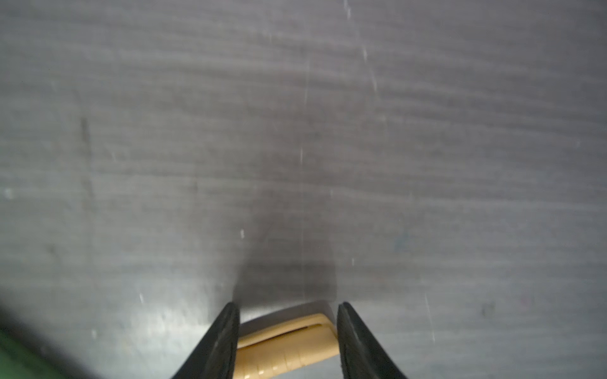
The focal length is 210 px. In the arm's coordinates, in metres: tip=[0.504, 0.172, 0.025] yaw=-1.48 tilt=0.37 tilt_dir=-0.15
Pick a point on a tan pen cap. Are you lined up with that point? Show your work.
Tan pen cap: at (285, 341)
Going straight down, the gripper lands at: (286, 303)
Error right in the image ≈ 0.000 m
Error up in the image ≈ -0.014 m
Image right, in the arm's axes = (cos(yaw), sin(yaw)) = (cos(-1.48), sin(-1.48)) = (0.091, -0.996)
Image up, in the arm's axes = (-sin(yaw), cos(yaw)) = (0.996, 0.091)
Move = error right × image right + error up × image up = 0.000 × (0.091, -0.996) + (-0.014) × (0.996, 0.091) = (-0.014, -0.001) m
Target = tip + move = (0.504, 0.172) + (-0.014, -0.001) = (0.490, 0.171) m
Distance to move = √((-0.014)² + (-0.001)²) = 0.014 m
Lined up (within 0.02 m)? 0.014 < 0.02, so yes
